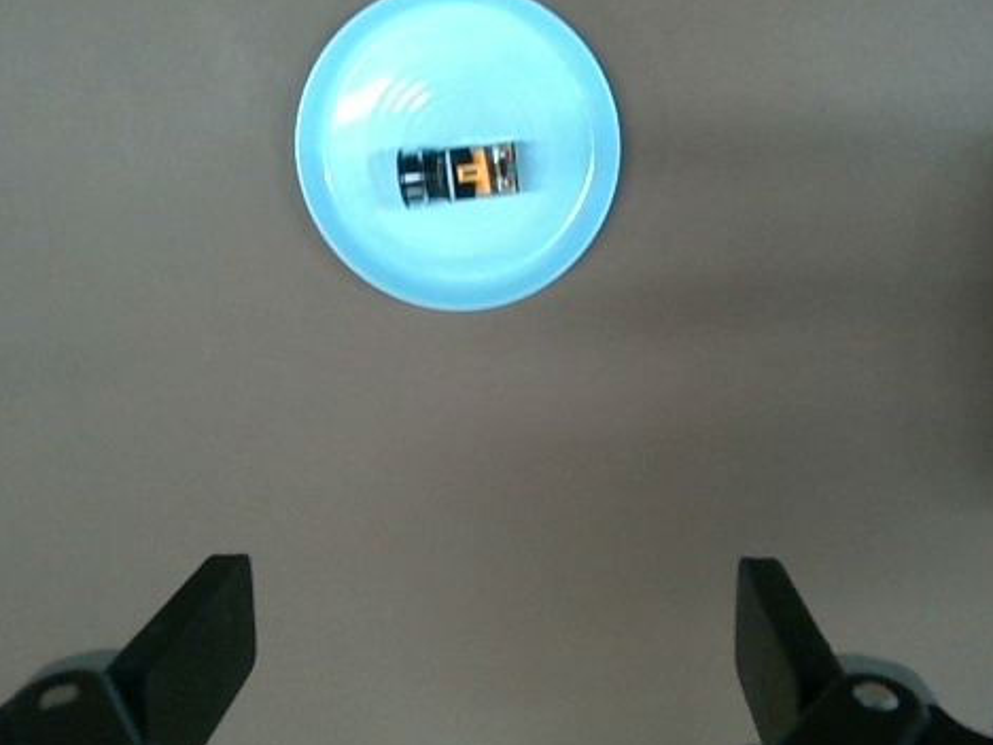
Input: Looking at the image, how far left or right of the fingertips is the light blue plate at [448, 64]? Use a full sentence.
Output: In the left-right direction, the light blue plate at [448, 64] is displaced from the claw by 4.7 centimeters to the left.
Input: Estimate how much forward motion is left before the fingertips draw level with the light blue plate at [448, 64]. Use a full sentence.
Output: The fingertips would draw level with the light blue plate at [448, 64] after a forward move of 32.2 centimeters.
